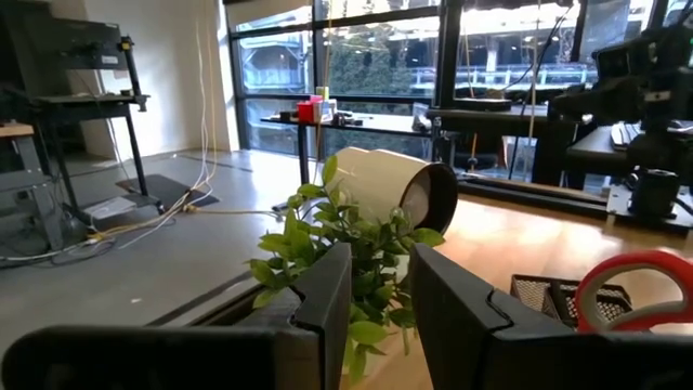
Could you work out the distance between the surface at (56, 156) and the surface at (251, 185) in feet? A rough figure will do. around 5 feet
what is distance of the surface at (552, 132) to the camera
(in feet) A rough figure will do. around 3 feet
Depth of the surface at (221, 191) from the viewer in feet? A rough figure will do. around 11 feet
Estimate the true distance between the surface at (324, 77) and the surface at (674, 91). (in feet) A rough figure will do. around 12 feet
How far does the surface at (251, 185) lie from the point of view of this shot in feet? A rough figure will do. around 12 feet
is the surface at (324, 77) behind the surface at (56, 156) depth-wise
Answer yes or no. yes
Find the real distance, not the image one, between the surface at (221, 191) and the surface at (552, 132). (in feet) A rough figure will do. around 10 feet
